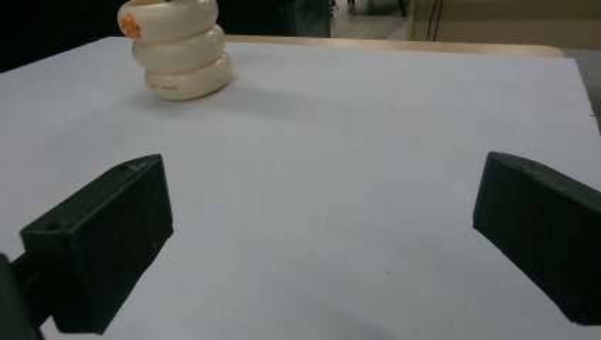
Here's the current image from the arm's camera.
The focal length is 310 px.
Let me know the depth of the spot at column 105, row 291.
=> 6.4 centimetres
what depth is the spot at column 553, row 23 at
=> 116.3 centimetres
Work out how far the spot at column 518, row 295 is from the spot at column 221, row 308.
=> 13.9 centimetres
